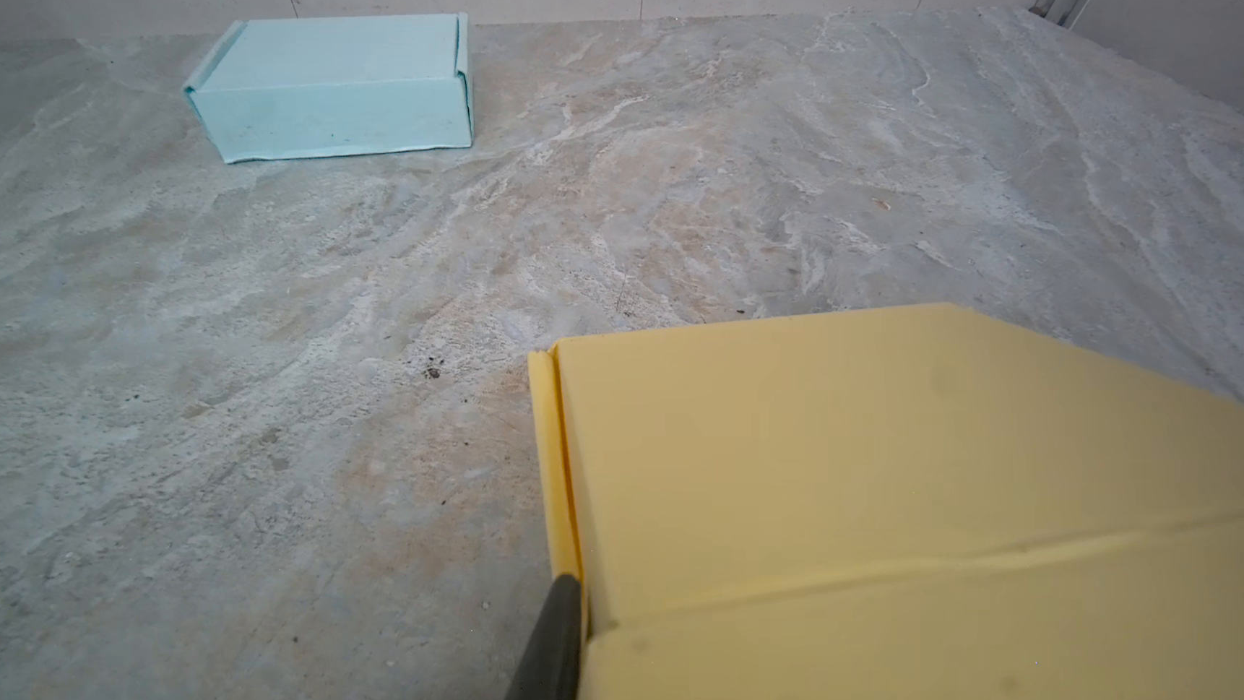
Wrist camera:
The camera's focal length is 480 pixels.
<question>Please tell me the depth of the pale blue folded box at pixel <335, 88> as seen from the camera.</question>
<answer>28.1 cm</answer>
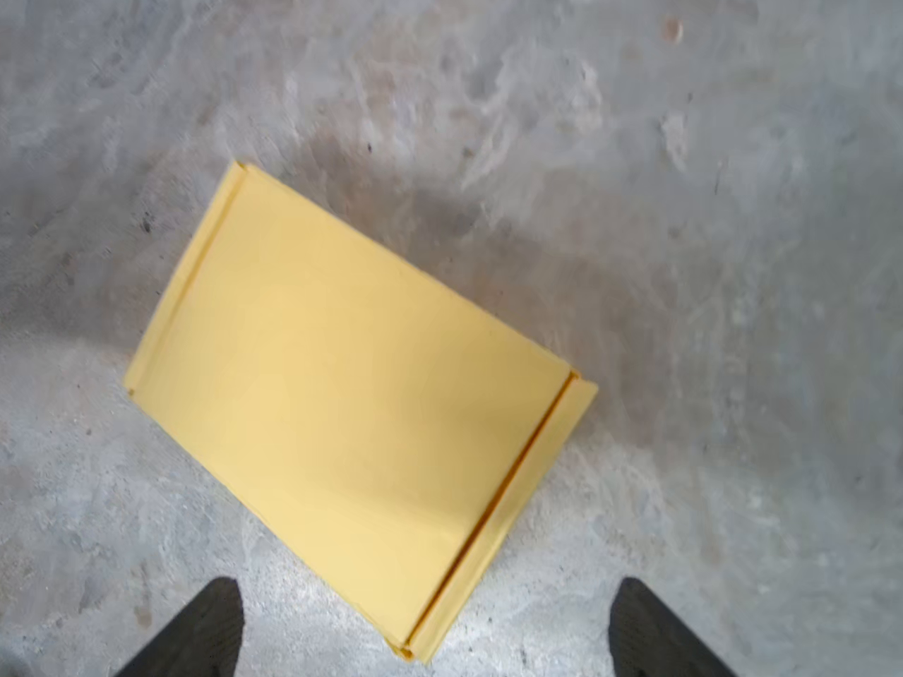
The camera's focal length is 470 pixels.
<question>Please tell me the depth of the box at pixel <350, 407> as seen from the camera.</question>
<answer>16.6 cm</answer>
